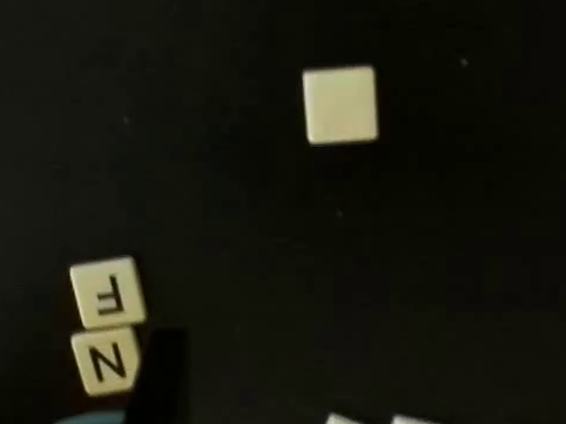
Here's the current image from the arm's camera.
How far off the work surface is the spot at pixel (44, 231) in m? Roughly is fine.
About 0.00m.
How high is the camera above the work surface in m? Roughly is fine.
About 0.24m.
